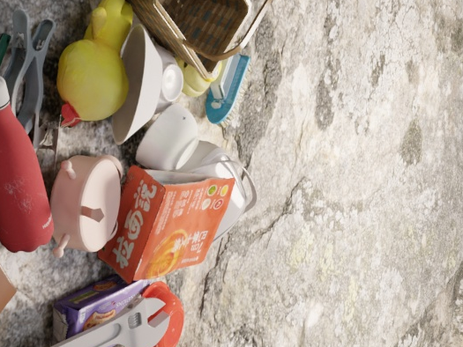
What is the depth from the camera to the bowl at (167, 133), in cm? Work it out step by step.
Edges: (186, 108), (146, 168)
Physical size parallel to the image plane ≈ 11.2 cm
Apparent size = √((186 - 146)² + (168 - 108)²) = 72 px
Focal length ≈ 810 px
Distance = focal length · physical size / apparent size = 810 · 11.2 / 72 = 126.0 cm
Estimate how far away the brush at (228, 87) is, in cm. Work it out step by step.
Edges: (248, 53), (209, 121)
Physical size parallel to the image plane ≈ 13.7 cm
Apparent size = √((248 - 209)² + (121 - 53)²) = 78 px
Distance = focal length · physical size / apparent size = 810 · 13.7 / 78 = 142.3 cm
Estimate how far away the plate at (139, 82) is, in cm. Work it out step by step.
Edges: (138, 23), (120, 145)
Physical size parallel to the image plane ≈ 17.5 cm
Apparent size = √((138 - 120)² + (145 - 23)²) = 123 px
Distance = focal length · physical size / apparent size = 810 · 17.5 / 123 = 115.2 cm
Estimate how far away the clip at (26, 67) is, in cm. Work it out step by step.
Edges: (50, 19), (32, 143)
Physical size parallel to the image plane ≈ 16.0 cm
Apparent size = √((50 - 32)² + (143 - 19)²) = 125 px
Distance = focal length · physical size / apparent size = 810 · 16.0 / 125 = 103.7 cm
